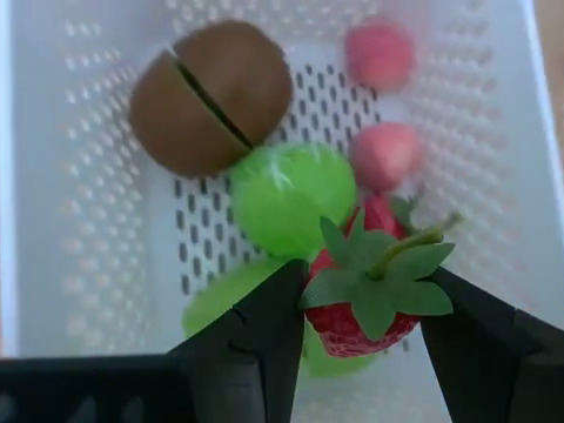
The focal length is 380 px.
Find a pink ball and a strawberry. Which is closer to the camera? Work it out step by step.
Pink ball: at (378, 41), depth ≈ 18.1 cm
Strawberry: at (368, 297), depth ≈ 8.2 cm
Comparison: 8.2 < 18.1
Closer to the camera: strawberry
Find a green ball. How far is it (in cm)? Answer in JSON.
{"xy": [293, 180], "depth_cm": 13.6}
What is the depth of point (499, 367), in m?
0.064
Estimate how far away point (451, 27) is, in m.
0.156
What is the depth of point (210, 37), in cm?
13.5
